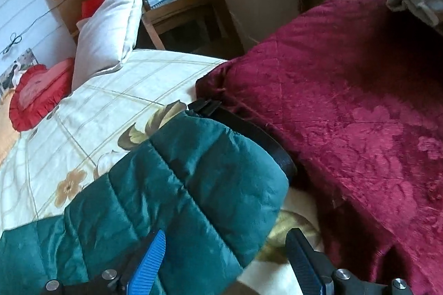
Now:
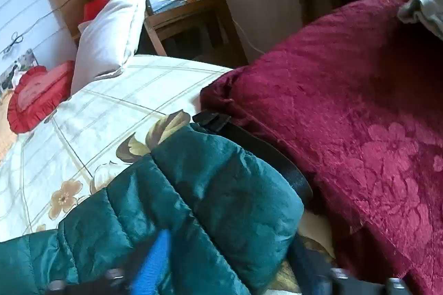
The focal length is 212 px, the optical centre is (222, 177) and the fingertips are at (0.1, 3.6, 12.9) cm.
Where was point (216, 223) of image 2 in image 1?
[205, 193]
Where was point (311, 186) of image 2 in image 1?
[295, 164]
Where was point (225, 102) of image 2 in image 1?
[219, 92]
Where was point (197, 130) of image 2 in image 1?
[191, 115]
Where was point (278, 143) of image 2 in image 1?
[266, 126]
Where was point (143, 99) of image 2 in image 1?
[142, 91]
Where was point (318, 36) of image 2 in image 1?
[308, 26]
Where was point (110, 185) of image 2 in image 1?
[112, 169]
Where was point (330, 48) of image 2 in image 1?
[319, 38]
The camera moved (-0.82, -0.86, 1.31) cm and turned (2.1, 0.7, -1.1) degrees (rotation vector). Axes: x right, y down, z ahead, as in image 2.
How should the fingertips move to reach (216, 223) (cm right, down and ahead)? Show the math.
Match in image 1: (205, 193)
Lens distortion: small
Corrected for the turn = (205, 193) rotated by (-2.1, -0.7, 1.1) degrees = (202, 201)
Shift in y = 201 - 223 = -22 px
Pixels from centre = 201 - 177 = 24 px
Depth = (focal length · move down - pixels from centre · move ahead) / shift = (212 · (-0.86) - 24 · 1.31) / (-22) = (-182.32 - 31.44) / (-22) = -213.76 / (-22) = 9.7 cm
Right of the camera = (x - centre x) · depth / focal length = (216 - 222) · 9.7 / 212 = -0.3 cm
Down from the camera = (y - centre y) · depth / focal length = (223 - 177) · 9.7 / 212 = 2.1 cm
Offset = (right, down, depth) - fingertips = (-0.3, 2.1, 9.7) - (0.1, 3.6, 12.9) = (-0.4, -1.5, -3.2) cm
If I closed now, would that point be between the fingertips? no
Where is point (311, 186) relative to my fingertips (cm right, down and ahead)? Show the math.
Match in image 1: (295, 164)
Lens distortion: too large to triangulate
Depth by eye ≈ 13.5 cm
Right of the camera ≈ 6.0 cm
Down from the camera ≈ 0.6 cm
Offset = (right, down, depth) - fingertips = (6.0, 0.6, 13.5) - (0.1, 3.6, 12.9) = (5.9, -3.0, 0.6) cm
If I closed now, would that point be between the fingertips? no
